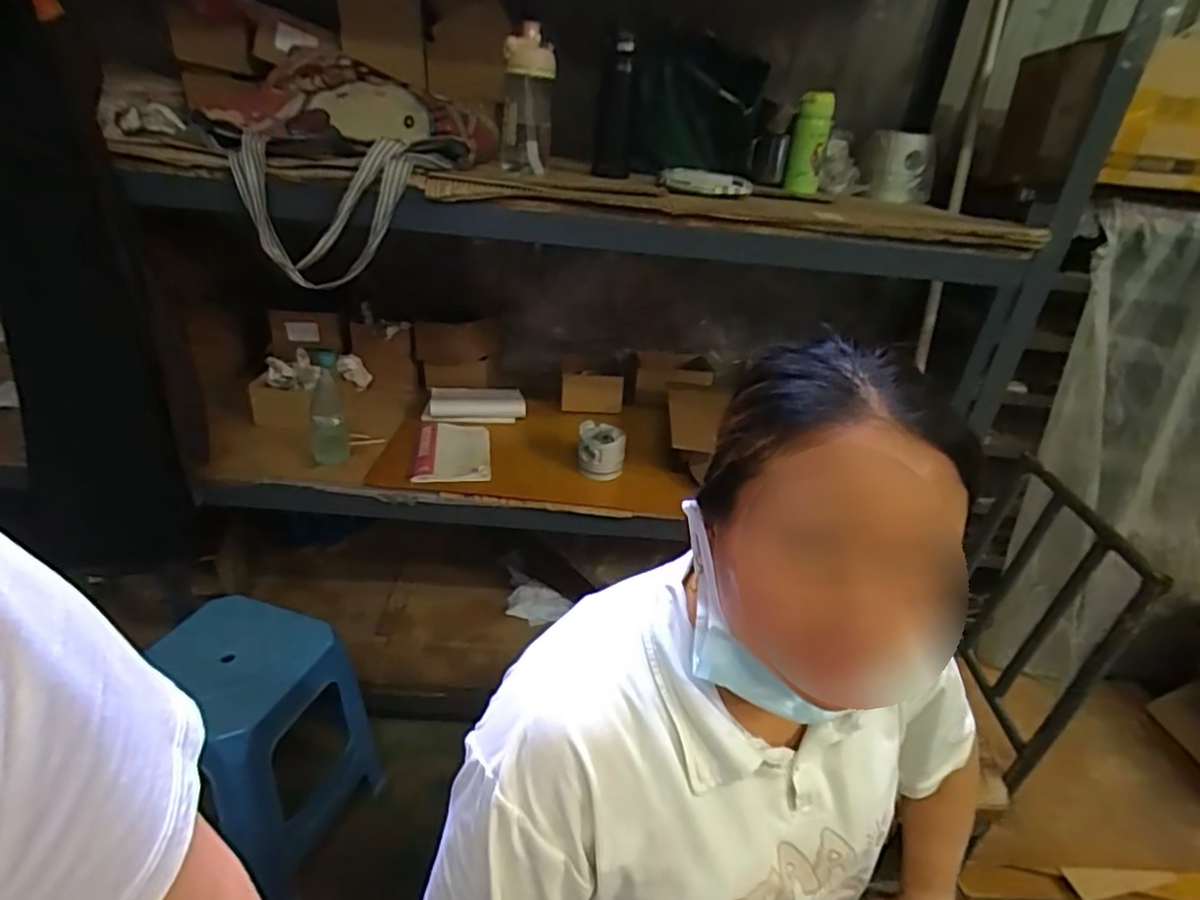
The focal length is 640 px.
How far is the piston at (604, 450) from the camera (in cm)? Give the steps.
Edge pixels: (601, 422), (601, 481)
Actual span ≈ 11.4 cm
Span in the image = 481 - 422 = 59 px
Distance = focal length × actual span / span in the image = 640 × 11.4 / 59 = 123.7 cm
